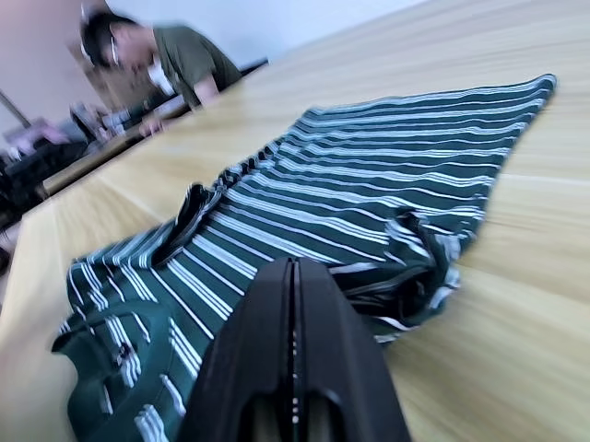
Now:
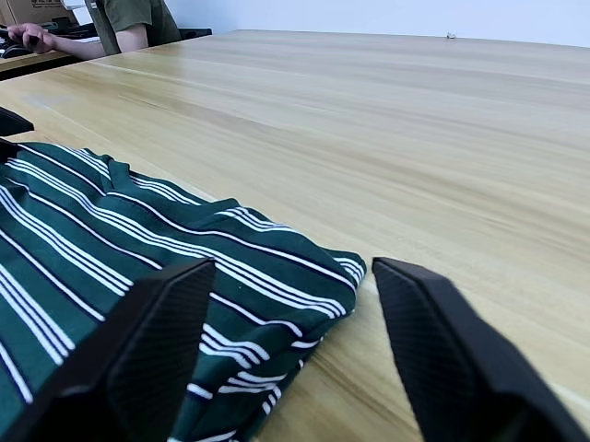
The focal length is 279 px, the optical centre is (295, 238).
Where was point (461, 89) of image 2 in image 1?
[520, 13]
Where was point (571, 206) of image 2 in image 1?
out of view
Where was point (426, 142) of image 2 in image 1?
[490, 65]
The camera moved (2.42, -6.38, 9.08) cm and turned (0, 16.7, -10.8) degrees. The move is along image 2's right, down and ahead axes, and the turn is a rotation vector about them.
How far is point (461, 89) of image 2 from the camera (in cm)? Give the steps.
Match in image 1: (520, 13)
Lens distortion: too large to triangulate
Depth ≈ 37.7 cm
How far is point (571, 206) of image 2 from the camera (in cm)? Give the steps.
Match in image 1: out of view, so can't triangulate
Depth ≈ 18.8 cm
